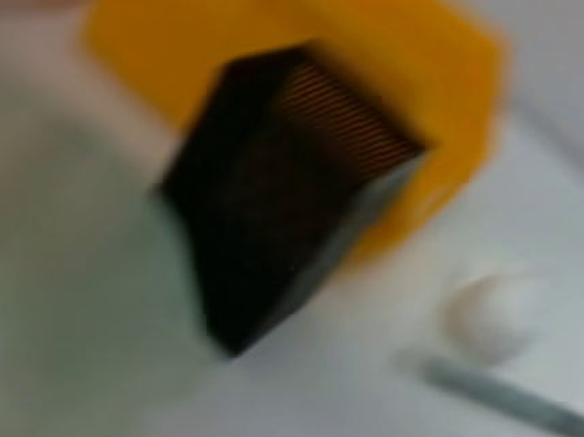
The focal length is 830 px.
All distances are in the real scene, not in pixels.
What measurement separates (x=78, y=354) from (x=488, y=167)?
0.423 metres

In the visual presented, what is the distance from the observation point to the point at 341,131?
0.367 metres

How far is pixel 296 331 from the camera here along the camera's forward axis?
384 millimetres

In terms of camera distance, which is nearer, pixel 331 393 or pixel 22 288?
pixel 22 288

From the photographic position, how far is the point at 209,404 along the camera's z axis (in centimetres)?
32.4

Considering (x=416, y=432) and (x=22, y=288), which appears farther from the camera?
(x=416, y=432)

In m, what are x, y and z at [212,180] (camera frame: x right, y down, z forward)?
(-0.031, -0.015, 0.328)

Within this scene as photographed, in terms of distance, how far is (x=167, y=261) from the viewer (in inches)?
12.73

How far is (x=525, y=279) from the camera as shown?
484 millimetres

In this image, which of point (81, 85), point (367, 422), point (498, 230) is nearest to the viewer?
point (367, 422)

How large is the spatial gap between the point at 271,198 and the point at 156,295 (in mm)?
58

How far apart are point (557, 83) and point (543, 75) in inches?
0.57

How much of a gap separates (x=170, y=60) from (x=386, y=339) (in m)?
0.184

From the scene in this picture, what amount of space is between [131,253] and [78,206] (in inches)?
1.10

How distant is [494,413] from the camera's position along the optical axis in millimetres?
424

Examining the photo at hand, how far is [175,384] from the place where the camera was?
31.9 centimetres

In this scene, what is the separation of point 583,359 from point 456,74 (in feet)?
0.624

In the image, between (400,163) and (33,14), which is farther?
(33,14)

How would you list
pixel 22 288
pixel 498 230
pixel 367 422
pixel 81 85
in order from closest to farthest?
pixel 22 288 < pixel 367 422 < pixel 81 85 < pixel 498 230

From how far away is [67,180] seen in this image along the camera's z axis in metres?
0.326

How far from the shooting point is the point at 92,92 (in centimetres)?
43.5

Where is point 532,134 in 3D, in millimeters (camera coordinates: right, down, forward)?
(214, -75, 751)

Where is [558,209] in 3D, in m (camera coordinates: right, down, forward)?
(0.208, -0.007, 0.658)
